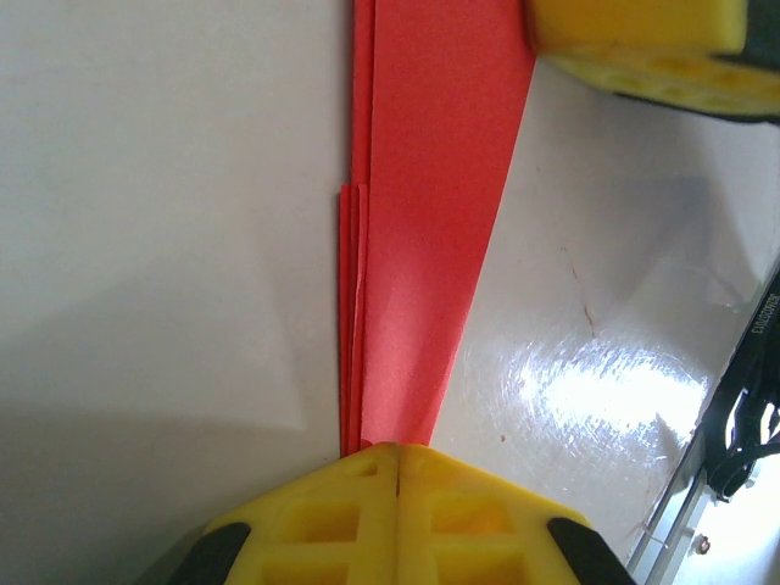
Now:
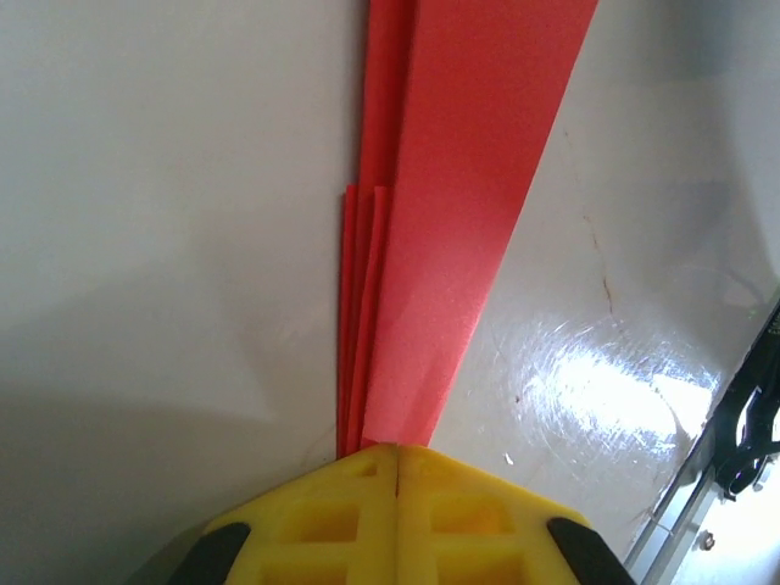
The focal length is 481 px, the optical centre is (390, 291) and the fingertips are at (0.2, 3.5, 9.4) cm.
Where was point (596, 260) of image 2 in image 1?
[576, 289]
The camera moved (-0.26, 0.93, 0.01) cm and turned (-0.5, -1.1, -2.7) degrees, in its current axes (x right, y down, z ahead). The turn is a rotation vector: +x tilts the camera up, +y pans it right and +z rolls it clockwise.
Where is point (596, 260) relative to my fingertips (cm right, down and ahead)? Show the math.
Match in image 1: (576, 289)
Lens distortion: small
Without the rotation = (576, 289) rotated by (0.5, 1.1, 2.7) degrees = (587, 294)
Parallax in y = 294 - 260 = 34 px
Pixels from centre = 294 - 291 = 3 px
Depth = (focal length · move down - pixels from centre · move ahead) / parallax = (481 · 0.93 - 3 · 0.01) / 34 = (447.33 - 0.03) / 34 = 447.3 / 34 = 13.2 cm
Right of the camera = (x - centre x) · depth / focal length = (596 - 390) · 13.2 / 481 = 5.7 cm
Down from the camera = (y - centre y) · depth / focal length = (260 - 291) · 13.2 / 481 = -0.9 cm
From the fingertips = (right, down, depth) - fingertips = (5.7, -0.9, 13.2) - (0.2, 3.5, 9.4) = (5.5, -4.4, 3.8) cm
Between the fingers? no
